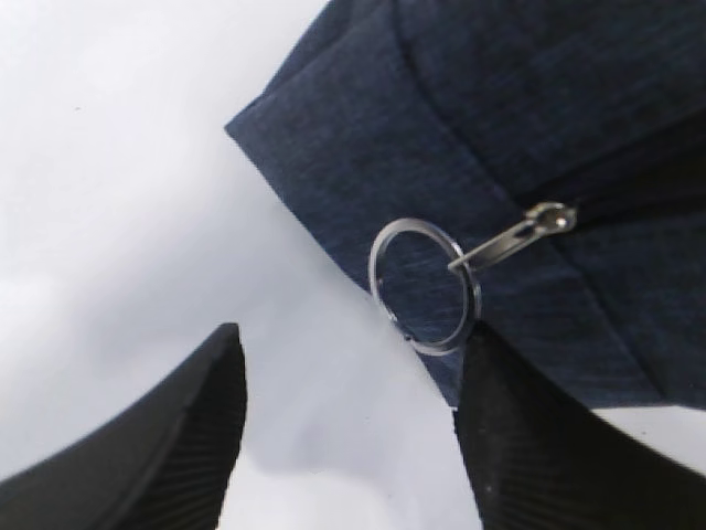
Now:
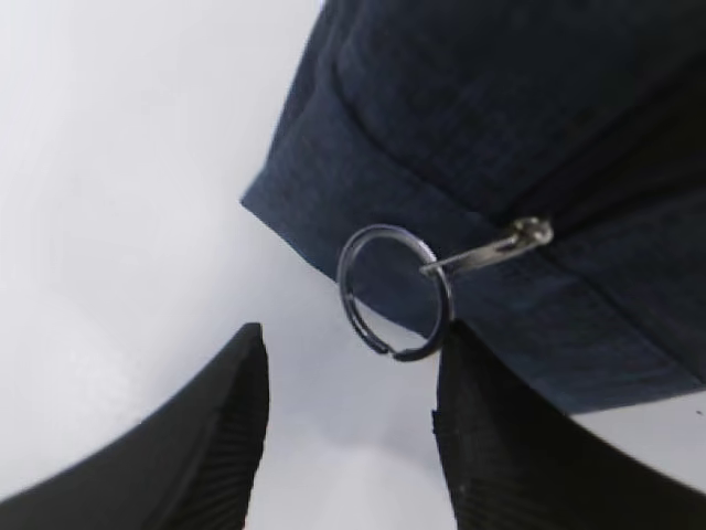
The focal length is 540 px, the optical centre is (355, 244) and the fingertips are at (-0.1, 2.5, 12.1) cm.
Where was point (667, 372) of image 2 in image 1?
[632, 382]
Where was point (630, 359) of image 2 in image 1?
[600, 362]
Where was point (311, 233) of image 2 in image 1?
[305, 173]
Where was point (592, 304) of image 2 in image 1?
[583, 301]
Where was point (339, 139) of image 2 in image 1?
[379, 78]
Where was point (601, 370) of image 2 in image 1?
[568, 368]
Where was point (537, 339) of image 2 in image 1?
[512, 327]
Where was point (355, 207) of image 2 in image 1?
[372, 152]
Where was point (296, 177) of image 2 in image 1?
[309, 109]
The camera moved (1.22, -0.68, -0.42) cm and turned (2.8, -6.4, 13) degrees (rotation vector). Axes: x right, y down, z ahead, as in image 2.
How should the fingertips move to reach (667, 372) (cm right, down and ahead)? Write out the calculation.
Match in image 1: (632, 382)
Lens distortion: small
Corrected for the turn = (632, 382) rotated by (-2.8, 6.4, -13) degrees = (746, 342)
Shift in x = 746 − 667 = 79 px
Pixels from centre = 746 − 355 = 391 px
Depth = (focal length × move right − pixels from centre × move ahead) ÷ shift = (540 × 1.22 − 391 × (-0.42)) ÷ 79 = (658.8 − (-164.22)) ÷ 79 = 823.02 ÷ 79 = 10.4 cm
Right of the camera = (x − centre x) × depth ÷ focal length = (667 − 355) × 10.4 ÷ 540 = 6.0 cm
Down from the camera = (y − centre y) × depth ÷ focal length = (372 − 244) × 10.4 ÷ 540 = 2.5 cm
Offset = (right, down, depth) − fingertips = (6.0, 2.5, 10.4) − (-0.1, 2.5, 12.1) = (6.1, 0.0, -1.7) cm
Would closing now pinch that exact spot? no
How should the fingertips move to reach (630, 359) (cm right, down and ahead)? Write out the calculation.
Match in image 1: (600, 362)
Lens distortion: small
Corrected for the turn = (600, 362) rotated by (-2.8, 6.4, -13) degrees = (705, 328)
Shift in x = 705 − 630 = 75 px
Pixels from centre = 705 − 355 = 350 px
Depth = (focal length × move right − pixels from centre × move ahead) ÷ shift = (540 × 1.22 − 350 × (-0.42)) ÷ 75 = (658.8 − (-147)) ÷ 75 = 805.8 ÷ 75 = 10.7 cm
Right of the camera = (x − centre x) × depth ÷ focal length = (630 − 355) × 10.7 ÷ 540 = 5.4 cm
Down from the camera = (y − centre y) × depth ÷ focal length = (359 − 244) × 10.7 ÷ 540 = 2.3 cm
Offset = (right, down, depth) − fingertips = (5.4, 2.3, 10.7) − (-0.1, 2.5, 12.1) = (5.5, -0.2, -1.4) cm
Would closing now pinch that exact spot? no
